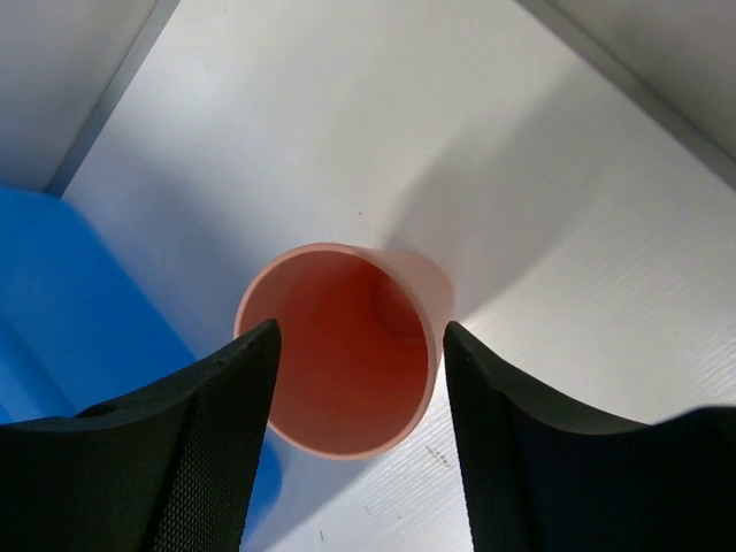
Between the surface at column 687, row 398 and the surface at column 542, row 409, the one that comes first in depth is the surface at column 542, row 409.
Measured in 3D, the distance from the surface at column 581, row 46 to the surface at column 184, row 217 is 29 centimetres.
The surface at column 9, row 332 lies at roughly 23 centimetres from the camera.
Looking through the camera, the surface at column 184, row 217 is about 35 centimetres away.
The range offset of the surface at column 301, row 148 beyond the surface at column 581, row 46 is 6 centimetres.
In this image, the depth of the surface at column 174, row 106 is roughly 34 centimetres.
